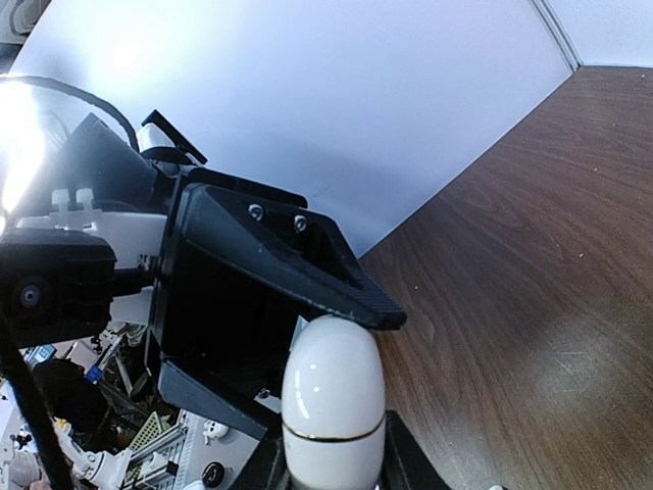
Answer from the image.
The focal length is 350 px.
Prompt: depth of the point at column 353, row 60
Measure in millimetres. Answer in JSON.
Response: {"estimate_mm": 607}

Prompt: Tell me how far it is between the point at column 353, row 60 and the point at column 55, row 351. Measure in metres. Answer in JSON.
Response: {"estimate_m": 3.561}

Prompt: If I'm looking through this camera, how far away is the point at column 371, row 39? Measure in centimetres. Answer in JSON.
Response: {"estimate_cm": 59.1}

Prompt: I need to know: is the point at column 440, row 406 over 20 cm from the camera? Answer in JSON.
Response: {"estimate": true}

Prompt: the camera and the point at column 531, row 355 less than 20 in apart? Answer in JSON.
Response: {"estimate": true}

